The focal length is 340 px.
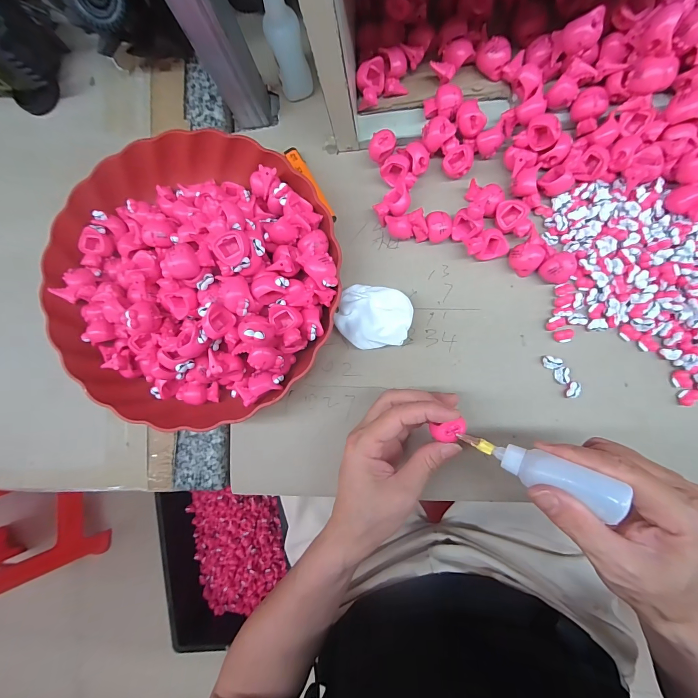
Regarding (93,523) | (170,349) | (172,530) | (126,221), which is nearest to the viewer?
(170,349)

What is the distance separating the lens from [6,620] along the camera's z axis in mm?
1185

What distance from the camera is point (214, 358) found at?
265 mm

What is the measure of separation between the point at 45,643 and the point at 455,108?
1.932m

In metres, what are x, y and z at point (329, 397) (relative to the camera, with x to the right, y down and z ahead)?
(-0.019, 0.045, 0.312)

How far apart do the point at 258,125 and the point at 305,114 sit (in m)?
0.047

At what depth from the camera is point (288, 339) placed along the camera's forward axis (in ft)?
0.854

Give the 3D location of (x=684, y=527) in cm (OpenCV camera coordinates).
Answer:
(17.0, 9.1, 17.1)

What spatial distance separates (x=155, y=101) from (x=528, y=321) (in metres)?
0.419

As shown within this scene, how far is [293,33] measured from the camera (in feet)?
0.953

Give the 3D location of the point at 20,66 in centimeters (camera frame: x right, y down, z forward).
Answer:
(-29.8, -25.5, 31.0)

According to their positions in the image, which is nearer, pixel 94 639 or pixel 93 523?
pixel 93 523

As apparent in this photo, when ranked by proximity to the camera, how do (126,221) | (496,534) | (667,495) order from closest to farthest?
(667,495)
(126,221)
(496,534)

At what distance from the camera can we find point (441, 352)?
301mm

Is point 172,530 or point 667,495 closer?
point 667,495

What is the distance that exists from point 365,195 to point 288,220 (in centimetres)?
10.2

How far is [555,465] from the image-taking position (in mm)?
199

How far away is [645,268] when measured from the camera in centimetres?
26.8

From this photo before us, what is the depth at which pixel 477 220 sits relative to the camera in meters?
0.281

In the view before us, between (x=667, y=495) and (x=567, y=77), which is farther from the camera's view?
(x=567, y=77)

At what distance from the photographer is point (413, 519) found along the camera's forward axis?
455 millimetres

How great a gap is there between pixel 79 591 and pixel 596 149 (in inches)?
69.55

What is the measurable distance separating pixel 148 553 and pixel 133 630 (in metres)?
0.267
